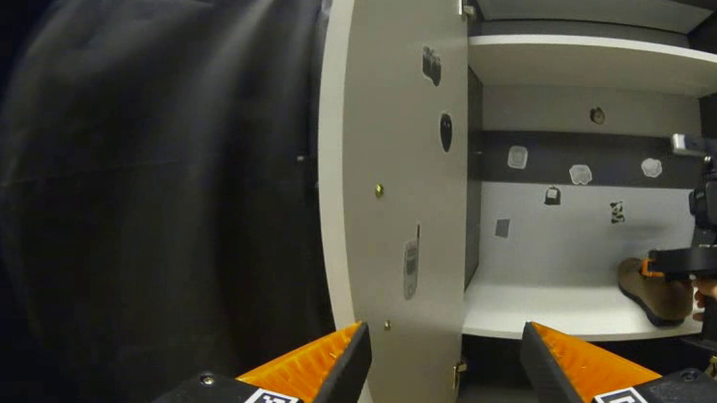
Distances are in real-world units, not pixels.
[request] Find the distance between point column 508, row 165 and point column 321, row 294.
[reply] Close to 61.7 cm.
[request] Point column 415, row 215 — depth?
[reply] About 21.7 cm.
[request] What depth does the camera see point column 508, row 165 at?
[reply] Somewhere near 58.2 cm.
[request] Can you see whether point column 429, row 388 or point column 623, row 153 is farther from the camera?
[reply] I'd go with point column 623, row 153.
